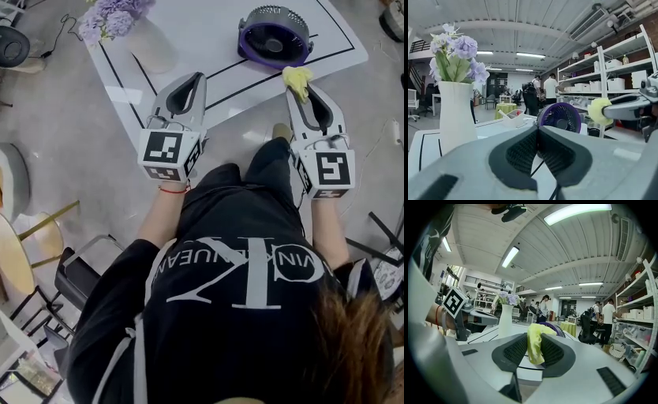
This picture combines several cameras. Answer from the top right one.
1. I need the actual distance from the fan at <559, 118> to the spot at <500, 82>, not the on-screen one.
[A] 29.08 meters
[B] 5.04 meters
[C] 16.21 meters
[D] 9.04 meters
[B] 5.04 meters
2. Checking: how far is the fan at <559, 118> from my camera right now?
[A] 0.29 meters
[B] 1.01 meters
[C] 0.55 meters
[A] 0.29 meters
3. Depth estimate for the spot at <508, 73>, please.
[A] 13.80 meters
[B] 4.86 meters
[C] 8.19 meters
[B] 4.86 meters
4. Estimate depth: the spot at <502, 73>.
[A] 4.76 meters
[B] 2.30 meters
[A] 4.76 meters
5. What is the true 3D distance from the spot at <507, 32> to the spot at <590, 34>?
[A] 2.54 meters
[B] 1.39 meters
[A] 2.54 meters
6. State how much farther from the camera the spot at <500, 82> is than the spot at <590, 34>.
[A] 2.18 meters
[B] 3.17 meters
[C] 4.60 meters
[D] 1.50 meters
[B] 3.17 meters
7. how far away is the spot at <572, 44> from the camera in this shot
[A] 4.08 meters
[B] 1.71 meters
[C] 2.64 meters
[C] 2.64 meters
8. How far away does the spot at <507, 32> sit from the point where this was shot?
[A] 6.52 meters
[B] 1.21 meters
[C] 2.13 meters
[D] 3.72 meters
[C] 2.13 meters
